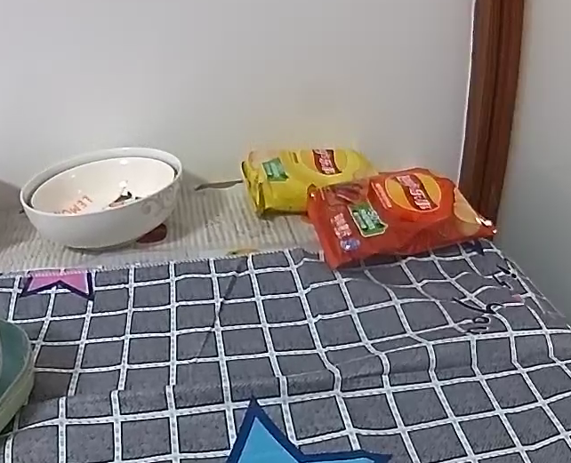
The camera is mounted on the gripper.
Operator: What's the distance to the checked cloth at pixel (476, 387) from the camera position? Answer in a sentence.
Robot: Relative to the camera, the checked cloth at pixel (476, 387) sits at a depth of 42 cm.
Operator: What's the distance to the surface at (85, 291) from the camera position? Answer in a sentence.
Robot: Relative to the camera, the surface at (85, 291) sits at a depth of 53 cm.
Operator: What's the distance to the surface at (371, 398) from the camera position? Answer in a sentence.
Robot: Relative to the camera, the surface at (371, 398) sits at a depth of 41 cm.
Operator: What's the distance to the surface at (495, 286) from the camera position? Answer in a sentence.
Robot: Relative to the camera, the surface at (495, 286) sits at a depth of 53 cm.
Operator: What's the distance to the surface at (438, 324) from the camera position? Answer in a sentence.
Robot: Relative to the camera, the surface at (438, 324) sits at a depth of 49 cm.
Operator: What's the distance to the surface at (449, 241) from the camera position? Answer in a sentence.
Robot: Relative to the camera, the surface at (449, 241) sits at a depth of 59 cm.
